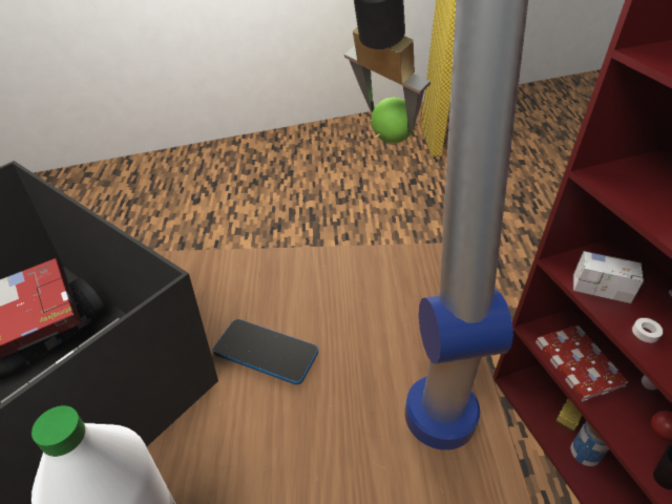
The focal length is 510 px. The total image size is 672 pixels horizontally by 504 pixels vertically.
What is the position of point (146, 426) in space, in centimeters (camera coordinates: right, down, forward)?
(-24.1, 22.2, 65.3)

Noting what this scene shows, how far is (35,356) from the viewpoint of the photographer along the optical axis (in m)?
0.743

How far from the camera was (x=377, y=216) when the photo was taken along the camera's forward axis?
242.9cm

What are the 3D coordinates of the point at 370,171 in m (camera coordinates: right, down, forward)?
(0.180, -0.424, 2.712)

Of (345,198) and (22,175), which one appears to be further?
(345,198)

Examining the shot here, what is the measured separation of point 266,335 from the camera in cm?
79.7

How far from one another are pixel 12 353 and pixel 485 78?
2.252 feet

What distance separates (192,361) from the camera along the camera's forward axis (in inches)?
26.59

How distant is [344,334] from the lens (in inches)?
31.83

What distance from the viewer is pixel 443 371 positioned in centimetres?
59.1

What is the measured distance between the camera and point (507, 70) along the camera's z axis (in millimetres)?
418

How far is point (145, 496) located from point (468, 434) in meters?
0.403

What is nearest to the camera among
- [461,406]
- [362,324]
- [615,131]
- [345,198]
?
[461,406]

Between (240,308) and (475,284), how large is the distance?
453 mm

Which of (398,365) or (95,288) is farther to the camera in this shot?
(95,288)

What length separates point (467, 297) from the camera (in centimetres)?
52.0

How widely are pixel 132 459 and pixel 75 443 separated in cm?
5.8
